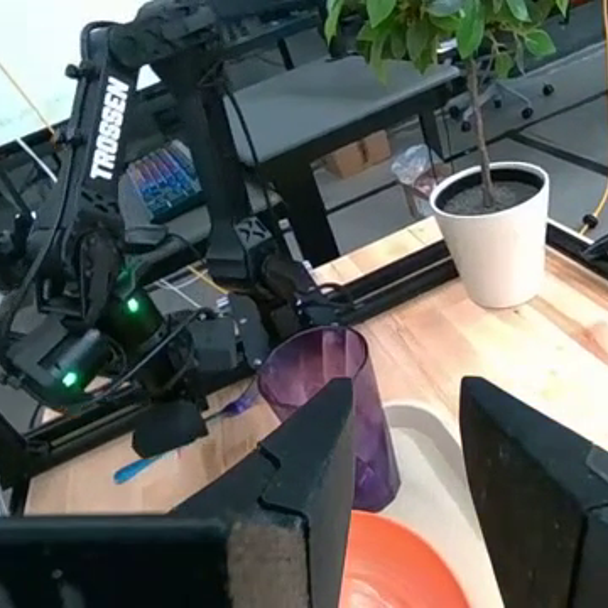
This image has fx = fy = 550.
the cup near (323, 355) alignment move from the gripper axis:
Left: 2 inches / down: 6 inches.
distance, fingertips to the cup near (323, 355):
14 inches.
